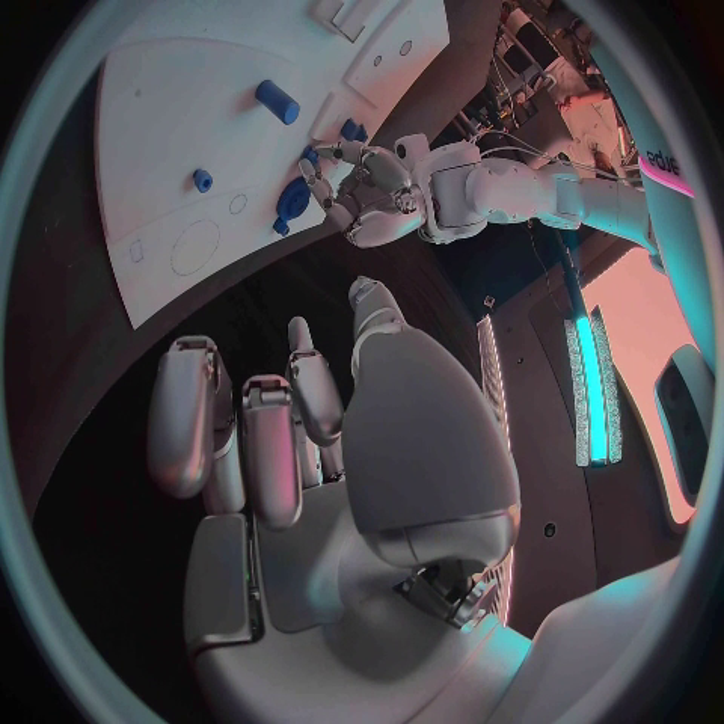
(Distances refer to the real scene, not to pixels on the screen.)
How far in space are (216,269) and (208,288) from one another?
0.117 feet

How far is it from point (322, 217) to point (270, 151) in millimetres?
251

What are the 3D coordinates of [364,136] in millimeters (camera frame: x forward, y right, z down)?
(230, 12, -267)

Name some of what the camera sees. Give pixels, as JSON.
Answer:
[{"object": "board", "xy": [196, 138]}]

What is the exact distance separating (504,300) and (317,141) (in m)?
3.465

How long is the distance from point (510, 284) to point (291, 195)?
10.914ft

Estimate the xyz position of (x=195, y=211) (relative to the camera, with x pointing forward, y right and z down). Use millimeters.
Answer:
(139, -155, -116)

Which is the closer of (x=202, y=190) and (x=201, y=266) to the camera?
(x=202, y=190)

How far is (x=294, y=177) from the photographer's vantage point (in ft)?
0.743

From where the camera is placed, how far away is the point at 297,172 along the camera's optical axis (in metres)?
0.224

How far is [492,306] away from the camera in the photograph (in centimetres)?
291.2

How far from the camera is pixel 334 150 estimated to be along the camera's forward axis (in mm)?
194

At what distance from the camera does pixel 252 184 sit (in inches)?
7.04

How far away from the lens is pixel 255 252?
30.2cm

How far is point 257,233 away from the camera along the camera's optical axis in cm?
25.5

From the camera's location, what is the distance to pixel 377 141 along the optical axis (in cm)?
31.9
